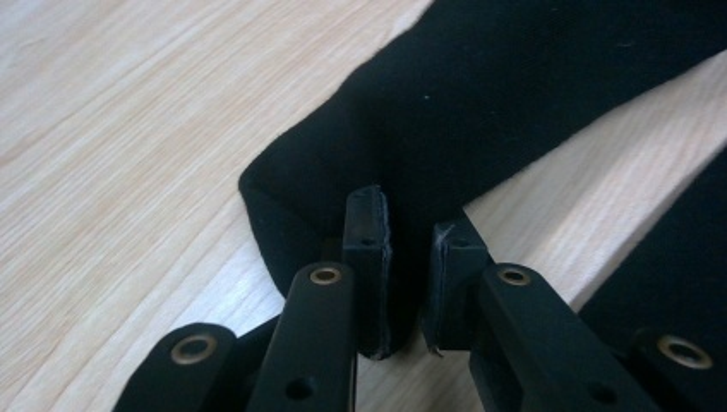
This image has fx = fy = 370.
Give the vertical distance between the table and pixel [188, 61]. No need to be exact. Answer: Relative to the table, the height of pixel [188, 61] is 0 cm.
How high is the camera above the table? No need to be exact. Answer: The lens's height over the table is 11 cm.
